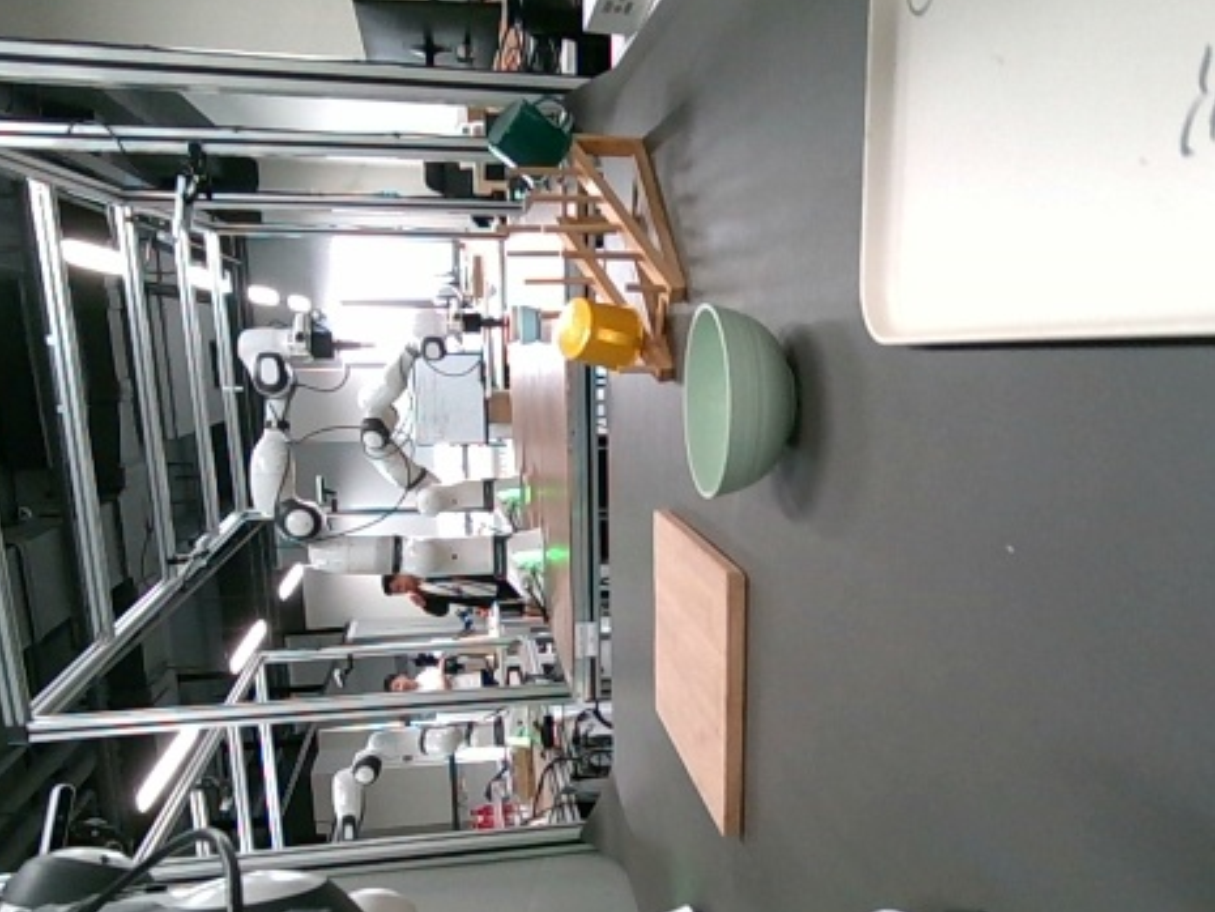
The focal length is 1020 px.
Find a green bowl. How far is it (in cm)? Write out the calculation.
Pixel: (738, 377)
Edge pixels: (736, 311), (743, 488)
Size in pixels = sqrt((743 - 736)**2 + (488 - 311)**2) = 177 px
Physical size ~ 11.7 cm
Distance from the camera = focal length * physical size / size in pixels = 1020 * 11.7 / 177 = 67.4 cm
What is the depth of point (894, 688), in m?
0.553
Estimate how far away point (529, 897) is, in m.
1.515
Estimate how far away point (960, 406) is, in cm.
46.3
